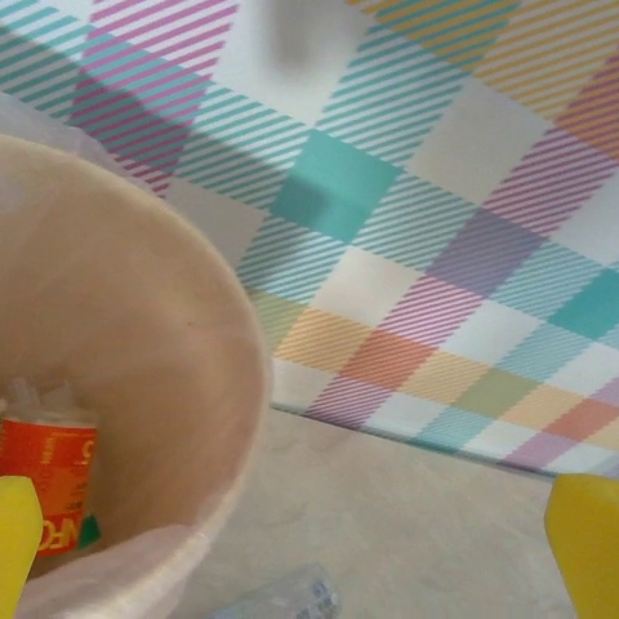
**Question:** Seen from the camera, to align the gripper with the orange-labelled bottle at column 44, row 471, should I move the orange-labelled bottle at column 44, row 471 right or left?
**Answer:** right

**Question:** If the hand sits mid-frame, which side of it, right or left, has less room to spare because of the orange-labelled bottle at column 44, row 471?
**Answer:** left

